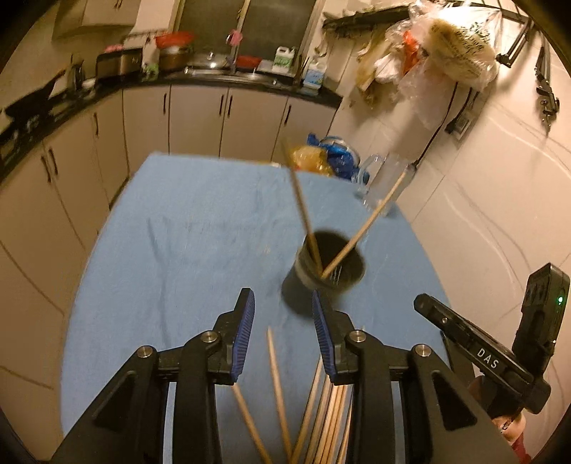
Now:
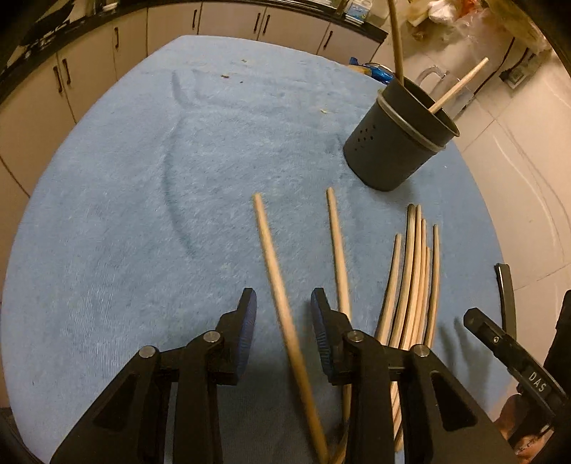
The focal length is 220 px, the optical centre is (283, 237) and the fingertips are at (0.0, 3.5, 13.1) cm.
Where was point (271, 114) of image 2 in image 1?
[225, 269]
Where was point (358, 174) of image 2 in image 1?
[292, 307]
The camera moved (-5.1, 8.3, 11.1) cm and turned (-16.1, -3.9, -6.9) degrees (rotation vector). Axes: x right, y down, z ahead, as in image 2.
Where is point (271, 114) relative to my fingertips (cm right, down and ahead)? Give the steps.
Match in image 1: (225, 269)
Lens distortion: too large to triangulate
Estimated depth: about 21.9 cm
Right of the camera: about -1.4 cm
Down from the camera: about -13.9 cm
From the fingertips = (right, down, depth) - fingertips = (-1.4, -13.9, 21.9) - (0.0, 3.5, 13.1) = (-1.4, -17.4, 8.8) cm
Between the fingers? no
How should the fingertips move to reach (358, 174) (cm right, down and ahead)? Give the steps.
Match in image 1: (292, 307)
Lens distortion: too large to triangulate
Estimated depth: about 20.6 cm
Right of the camera: about 7.5 cm
Down from the camera: about -6.4 cm
From the fingertips = (right, down, depth) - fingertips = (7.5, -6.4, 20.6) - (0.0, 3.5, 13.1) = (7.5, -9.9, 7.5) cm
Between the fingers? no
